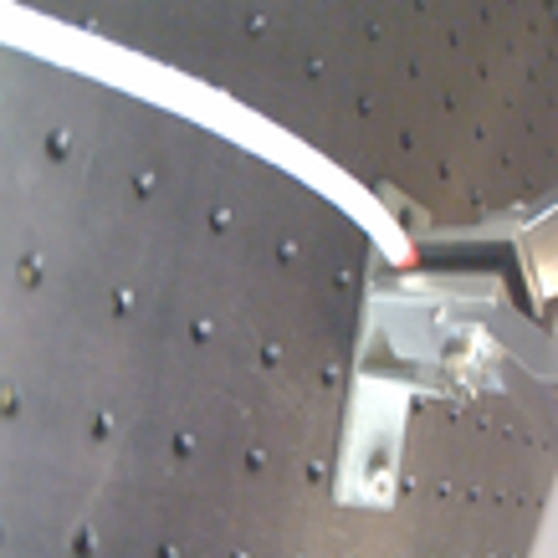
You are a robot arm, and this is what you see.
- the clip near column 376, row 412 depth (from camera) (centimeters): 18
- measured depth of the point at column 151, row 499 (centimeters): 13
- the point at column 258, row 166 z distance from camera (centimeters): 16
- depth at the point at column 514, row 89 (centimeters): 25
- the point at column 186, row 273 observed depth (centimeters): 14
